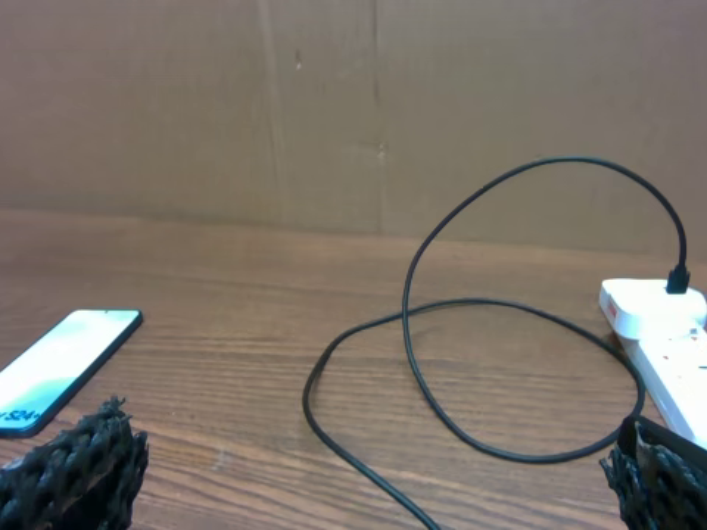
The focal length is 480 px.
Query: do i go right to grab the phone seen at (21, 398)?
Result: No
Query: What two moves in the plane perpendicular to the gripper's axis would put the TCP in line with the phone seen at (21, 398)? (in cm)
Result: 28.2 cm to the left / 17.6 cm down.
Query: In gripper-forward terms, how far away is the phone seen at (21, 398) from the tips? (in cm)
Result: Roughly 21.5 cm.
